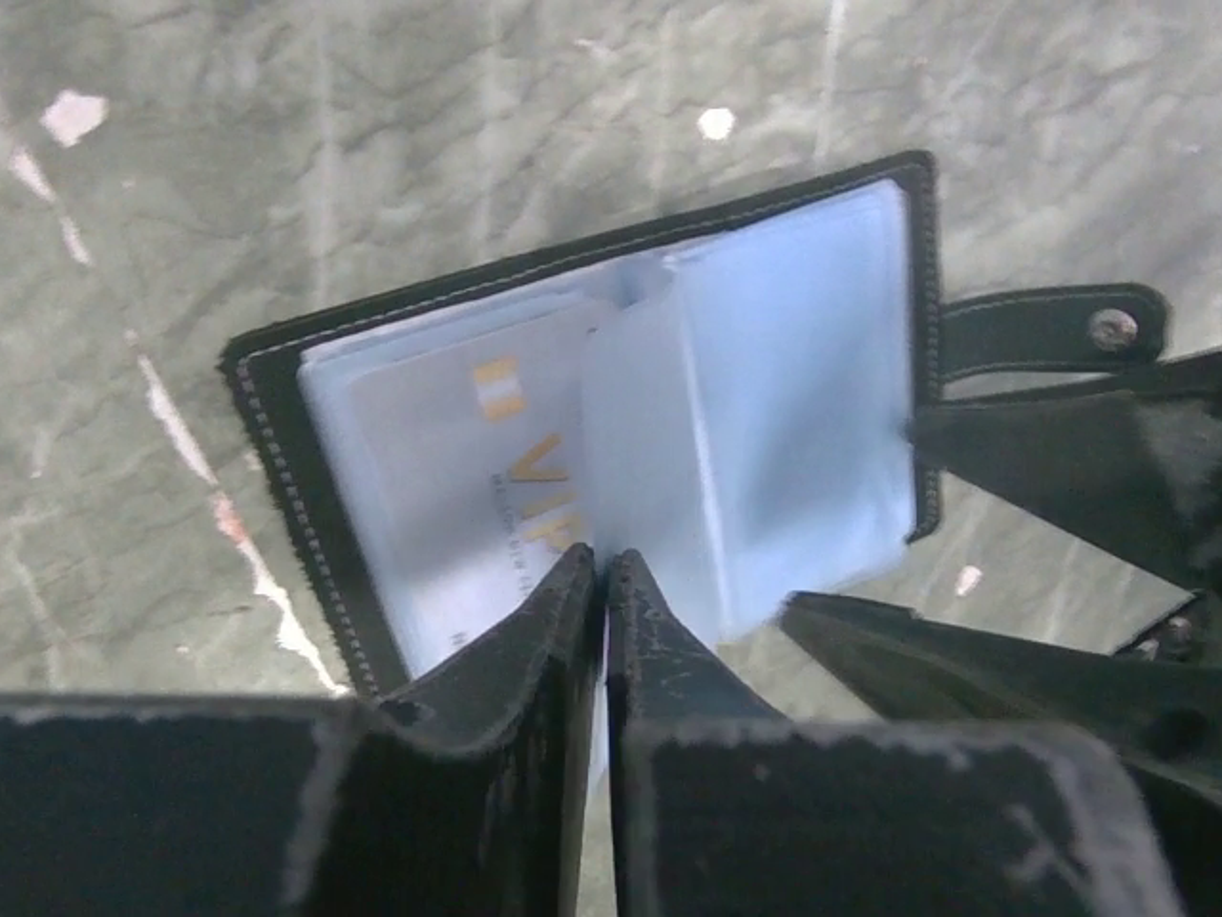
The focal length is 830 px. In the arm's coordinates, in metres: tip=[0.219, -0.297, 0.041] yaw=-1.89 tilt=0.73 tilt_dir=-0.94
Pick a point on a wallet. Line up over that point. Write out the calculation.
Wallet: at (644, 390)
Where the gripper would land: (545, 507)
Offset right in the image ≈ 0.023 m
Offset up in the image ≈ 0.023 m
Image right, in the arm's axes = (cos(yaw), sin(yaw)) = (cos(-1.89), sin(-1.89)) = (-0.314, -0.949)
Image up, in the arm's axes = (-sin(yaw), cos(yaw)) = (0.949, -0.314)
Move = offset right × image right + offset up × image up = 0.023 × (-0.314, -0.949) + 0.023 × (0.949, -0.314) = (0.015, -0.029) m
Target = tip + move = (0.219, -0.297) + (0.015, -0.029) = (0.234, -0.326) m
Distance to move = √(0.015² + (-0.029)²) = 0.033 m
Lined up to begin with (within 0.02 m)? 0.033 ≥ 0.02, so no
